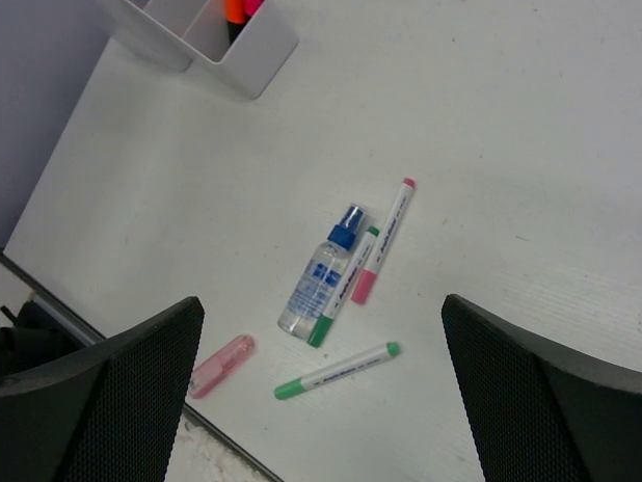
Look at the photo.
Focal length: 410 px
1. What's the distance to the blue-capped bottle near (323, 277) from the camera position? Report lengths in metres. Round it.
About 0.37 m.
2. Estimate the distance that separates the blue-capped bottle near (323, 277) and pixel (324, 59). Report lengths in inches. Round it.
About 10 in.
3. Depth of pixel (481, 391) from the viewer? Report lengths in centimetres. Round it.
About 11 cm.
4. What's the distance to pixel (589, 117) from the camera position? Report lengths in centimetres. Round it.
About 32 cm.
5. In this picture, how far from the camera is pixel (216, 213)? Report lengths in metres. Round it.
About 0.47 m.
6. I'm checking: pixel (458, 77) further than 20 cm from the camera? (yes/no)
Yes.
